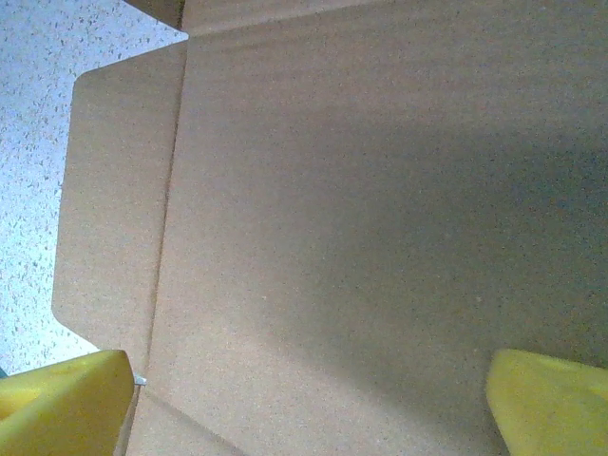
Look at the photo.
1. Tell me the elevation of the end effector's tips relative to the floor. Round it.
0.03 metres
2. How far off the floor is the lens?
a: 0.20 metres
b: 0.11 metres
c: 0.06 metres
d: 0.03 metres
b: 0.11 metres
